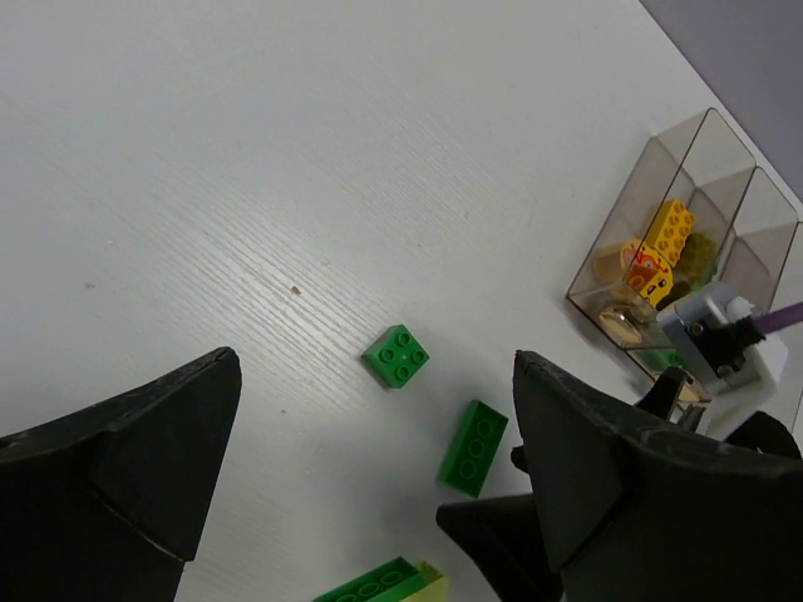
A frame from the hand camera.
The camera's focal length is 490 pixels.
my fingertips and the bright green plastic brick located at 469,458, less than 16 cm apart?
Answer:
No
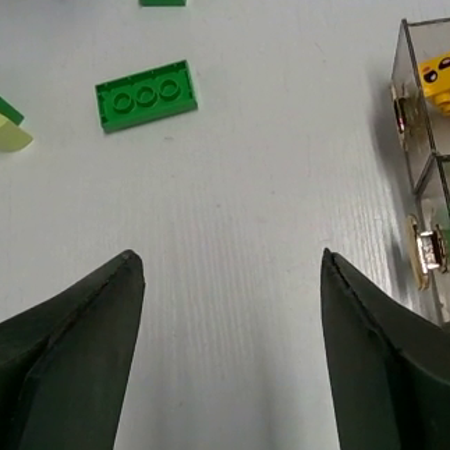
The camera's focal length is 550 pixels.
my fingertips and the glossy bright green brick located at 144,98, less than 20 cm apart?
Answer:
No
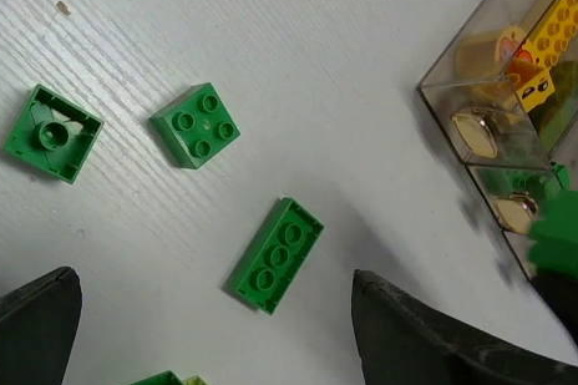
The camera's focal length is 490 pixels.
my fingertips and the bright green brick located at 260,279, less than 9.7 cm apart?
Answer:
No
